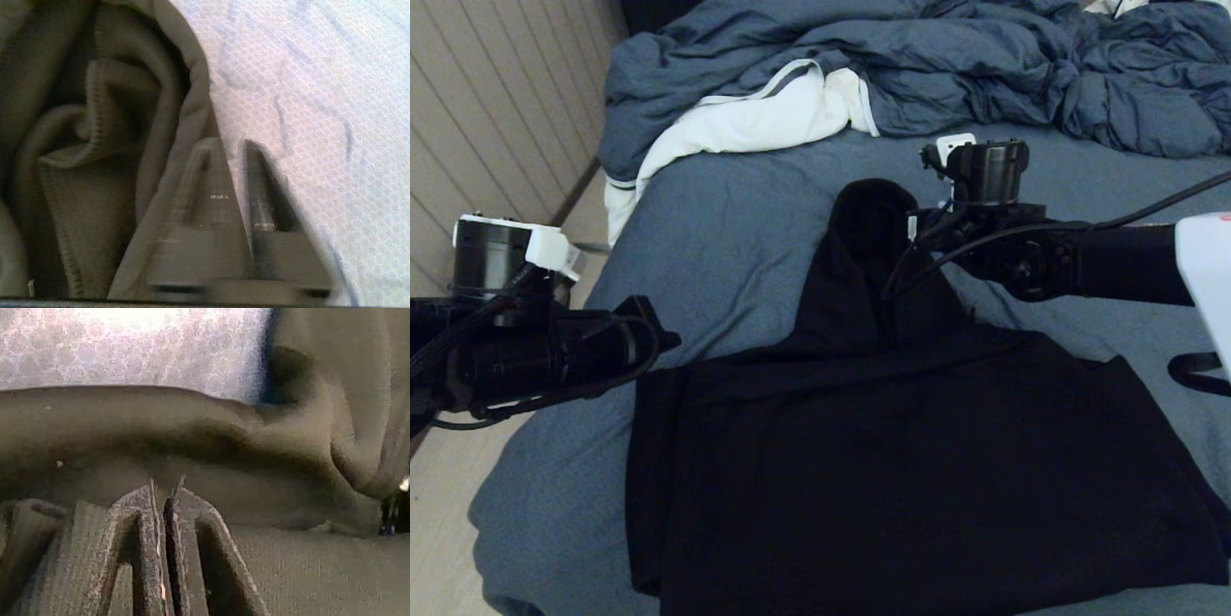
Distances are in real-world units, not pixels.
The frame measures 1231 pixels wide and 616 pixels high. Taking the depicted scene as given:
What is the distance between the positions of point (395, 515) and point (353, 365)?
3.83 inches

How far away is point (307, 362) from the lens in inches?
10.75

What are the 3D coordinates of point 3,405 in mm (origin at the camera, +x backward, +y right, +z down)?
(-184, -56, -16)

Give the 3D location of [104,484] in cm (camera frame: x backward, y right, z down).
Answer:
(-21.7, -3.3, 0.7)

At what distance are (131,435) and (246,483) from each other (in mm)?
64

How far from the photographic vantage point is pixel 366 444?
0.300 metres

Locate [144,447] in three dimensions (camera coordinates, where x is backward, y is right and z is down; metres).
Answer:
(-0.230, -0.021, -0.005)

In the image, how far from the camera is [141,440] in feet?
0.743

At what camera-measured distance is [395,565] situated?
0.277 meters

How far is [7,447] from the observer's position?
7.32 inches

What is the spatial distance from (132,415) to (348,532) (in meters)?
0.135

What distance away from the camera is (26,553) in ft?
0.545

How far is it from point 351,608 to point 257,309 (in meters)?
0.121

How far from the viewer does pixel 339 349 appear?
286 mm

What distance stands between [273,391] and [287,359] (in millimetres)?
15

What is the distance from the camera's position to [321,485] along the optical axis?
11.74 inches

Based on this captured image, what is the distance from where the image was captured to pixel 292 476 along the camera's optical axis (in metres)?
0.283
